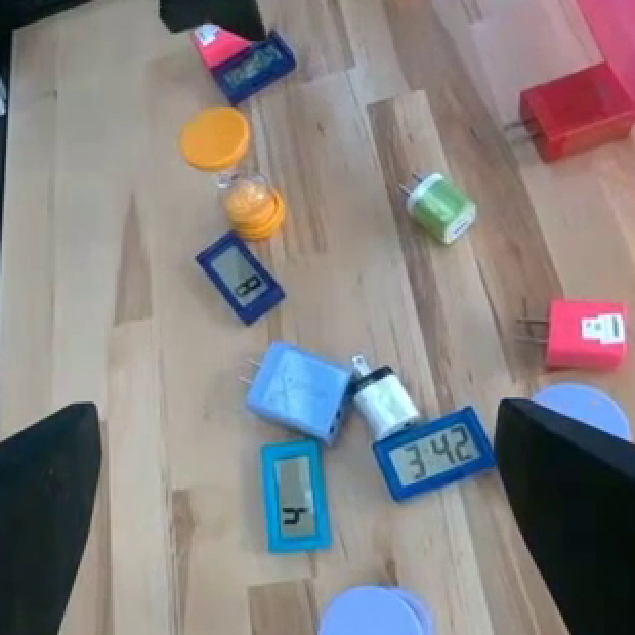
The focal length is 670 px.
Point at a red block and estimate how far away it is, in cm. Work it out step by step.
Location: (588, 322)
Opposite edges: (585, 302), (585, 367)
Span in pixels = 367 - 302 = 65 px
True span ~ 3.6 cm
Depth = focal length * true span / span in pixels = 670 * 3.6 / 65 = 37.1 cm
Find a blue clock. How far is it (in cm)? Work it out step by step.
Location: (429, 455)
Opposite edges: (423, 425), (446, 484)
Span in pixels = sqrt((446 - 423)**2 + (484 - 425)**2) = 63 px
True span ~ 3.5 cm
Depth = focal length * true span / span in pixels = 670 * 3.5 / 63 = 37.2 cm
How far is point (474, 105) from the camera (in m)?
0.473
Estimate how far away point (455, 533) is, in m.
0.371
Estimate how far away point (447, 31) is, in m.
0.505
